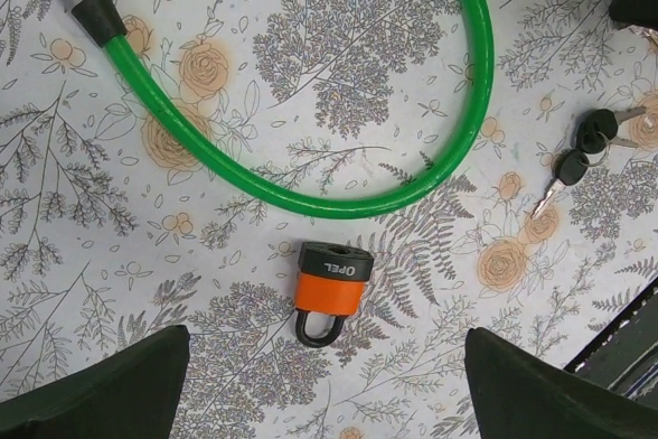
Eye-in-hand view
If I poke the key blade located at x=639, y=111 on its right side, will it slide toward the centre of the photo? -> yes
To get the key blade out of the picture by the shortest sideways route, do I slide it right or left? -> right
